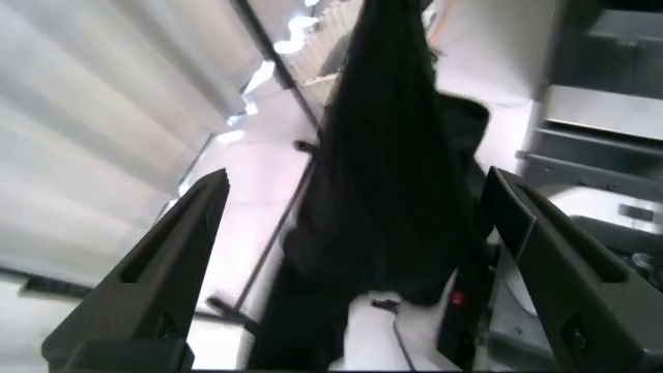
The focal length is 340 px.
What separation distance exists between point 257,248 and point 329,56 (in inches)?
30.35

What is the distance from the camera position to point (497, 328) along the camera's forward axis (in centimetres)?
31.5

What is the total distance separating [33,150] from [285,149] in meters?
0.865

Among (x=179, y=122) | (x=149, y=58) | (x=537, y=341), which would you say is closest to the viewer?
(x=537, y=341)

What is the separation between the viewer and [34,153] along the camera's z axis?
3.474 ft

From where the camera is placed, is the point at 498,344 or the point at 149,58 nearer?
the point at 498,344

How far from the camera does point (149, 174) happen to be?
143.3 cm

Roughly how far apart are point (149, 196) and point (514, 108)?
1528 millimetres

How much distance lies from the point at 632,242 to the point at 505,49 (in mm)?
1289

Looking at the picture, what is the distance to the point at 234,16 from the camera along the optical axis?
1.520m

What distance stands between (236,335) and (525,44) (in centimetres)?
157.4

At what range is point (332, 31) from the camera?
115.1cm

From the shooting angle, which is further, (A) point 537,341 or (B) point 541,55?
(B) point 541,55

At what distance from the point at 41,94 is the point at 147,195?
54.6cm

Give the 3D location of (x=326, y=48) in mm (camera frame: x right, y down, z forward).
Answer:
(-6, -490, 1175)

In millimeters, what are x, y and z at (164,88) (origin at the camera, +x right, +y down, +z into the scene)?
(-671, -407, 1368)

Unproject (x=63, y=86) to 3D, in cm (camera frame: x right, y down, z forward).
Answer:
(-85.0, -32.7, 107.1)

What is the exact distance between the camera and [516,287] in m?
0.339

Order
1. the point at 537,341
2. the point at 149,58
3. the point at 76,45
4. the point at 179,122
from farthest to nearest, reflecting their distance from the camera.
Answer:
the point at 179,122, the point at 149,58, the point at 76,45, the point at 537,341

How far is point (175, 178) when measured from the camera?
1568 millimetres

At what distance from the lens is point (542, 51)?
4.262 ft

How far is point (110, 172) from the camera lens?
1280mm

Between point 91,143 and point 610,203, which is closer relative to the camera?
point 610,203
